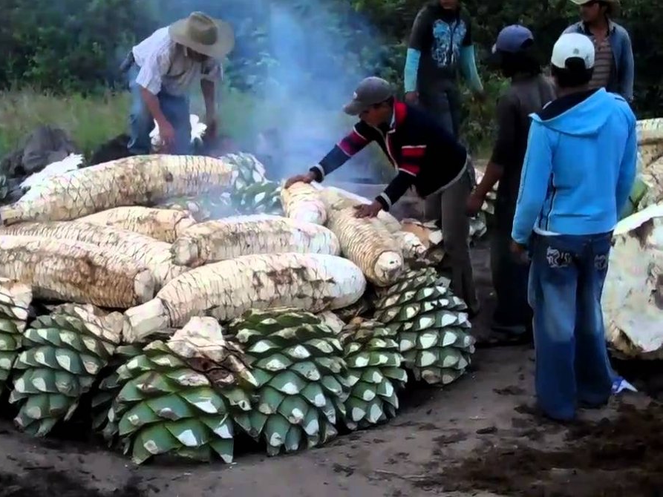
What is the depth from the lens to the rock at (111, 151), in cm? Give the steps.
Edge pixels: (88, 164), (129, 153)
Real size parallel to the image plane ≈ 31.9 cm
Size in pixels = √((129 − 88)² + (164 − 153)²) = 42 px
Focal length ≈ 1010 px
Distance = focal length × real size ÷ size in pixels = 1010 × 31.9 ÷ 42 = 767.1 cm
